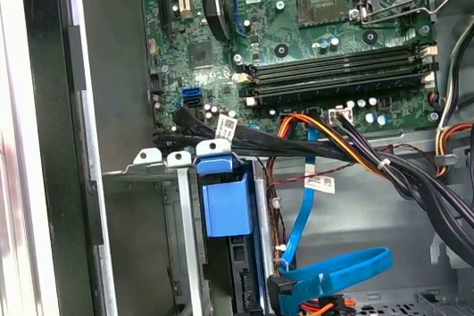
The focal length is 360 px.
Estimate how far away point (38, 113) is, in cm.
16.9
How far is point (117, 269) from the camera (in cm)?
22.3
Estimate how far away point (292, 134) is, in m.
0.30
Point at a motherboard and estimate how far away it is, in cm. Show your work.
Location: (256, 49)
Endpoints: (149, 54), (435, 54)
Size in pixels = 435 - 149 = 286 px
Actual size ≈ 24.1 cm
Depth = focal length * actual size / size in pixels = 360 * 24.1 / 286 = 30.3 cm
